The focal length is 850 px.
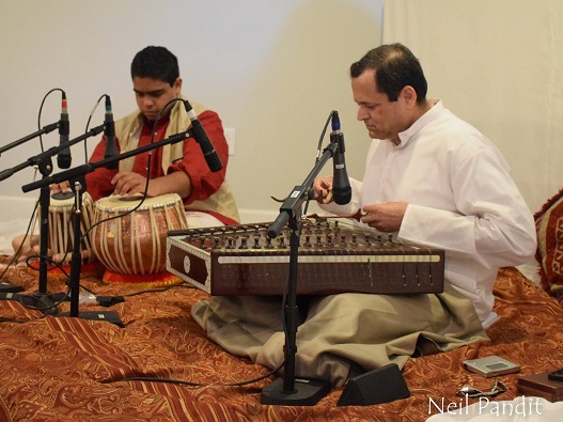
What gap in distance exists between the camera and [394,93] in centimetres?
307

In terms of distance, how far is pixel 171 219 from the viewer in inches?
152

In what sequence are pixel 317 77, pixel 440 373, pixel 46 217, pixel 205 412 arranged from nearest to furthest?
pixel 205 412 → pixel 440 373 → pixel 46 217 → pixel 317 77

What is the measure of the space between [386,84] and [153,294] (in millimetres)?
1377

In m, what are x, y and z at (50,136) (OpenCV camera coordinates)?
(-1.59, -0.51, 5.82)

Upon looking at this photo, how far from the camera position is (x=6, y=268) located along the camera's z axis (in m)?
3.78

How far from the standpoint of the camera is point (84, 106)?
18.8 ft

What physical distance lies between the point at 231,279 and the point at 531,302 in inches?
60.5

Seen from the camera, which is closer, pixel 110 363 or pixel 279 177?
pixel 110 363

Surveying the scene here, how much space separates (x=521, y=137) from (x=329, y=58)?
1.51 metres

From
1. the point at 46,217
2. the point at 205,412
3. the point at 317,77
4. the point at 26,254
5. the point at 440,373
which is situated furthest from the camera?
the point at 317,77

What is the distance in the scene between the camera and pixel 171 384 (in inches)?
97.8

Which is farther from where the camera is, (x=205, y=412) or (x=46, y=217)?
(x=46, y=217)

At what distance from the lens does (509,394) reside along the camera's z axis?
246 centimetres

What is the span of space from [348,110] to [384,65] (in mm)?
2418

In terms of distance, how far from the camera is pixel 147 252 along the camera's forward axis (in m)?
3.84

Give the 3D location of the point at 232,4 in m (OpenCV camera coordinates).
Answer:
(-0.32, -1.33, 5.50)

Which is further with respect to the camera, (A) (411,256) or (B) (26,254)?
(B) (26,254)

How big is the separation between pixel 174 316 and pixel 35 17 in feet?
10.8

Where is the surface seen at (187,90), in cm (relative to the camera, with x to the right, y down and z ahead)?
(-62, -80, 562)

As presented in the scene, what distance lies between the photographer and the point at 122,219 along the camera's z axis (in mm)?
3821

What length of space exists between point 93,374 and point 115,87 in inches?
140

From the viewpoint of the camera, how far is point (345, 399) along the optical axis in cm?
232
